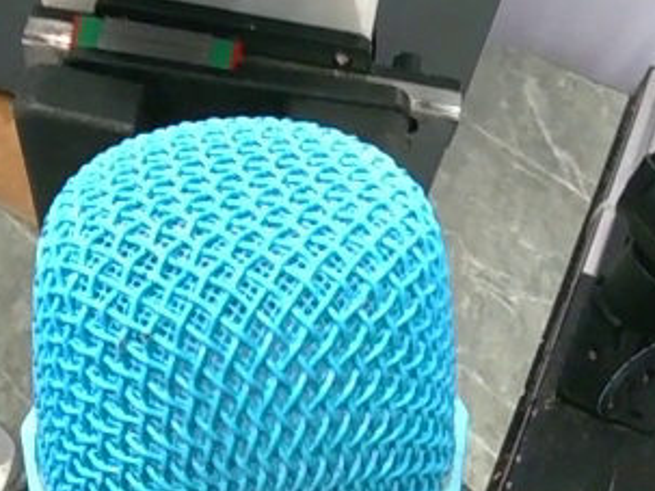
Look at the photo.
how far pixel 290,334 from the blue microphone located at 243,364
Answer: About 0.2 in
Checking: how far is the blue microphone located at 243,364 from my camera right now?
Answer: About 3.0 in
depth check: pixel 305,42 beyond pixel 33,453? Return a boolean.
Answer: True
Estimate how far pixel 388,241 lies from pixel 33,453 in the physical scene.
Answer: About 1.7 in
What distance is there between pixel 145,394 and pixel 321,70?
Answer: About 4.0 in
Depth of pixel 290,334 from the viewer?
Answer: About 3.1 in
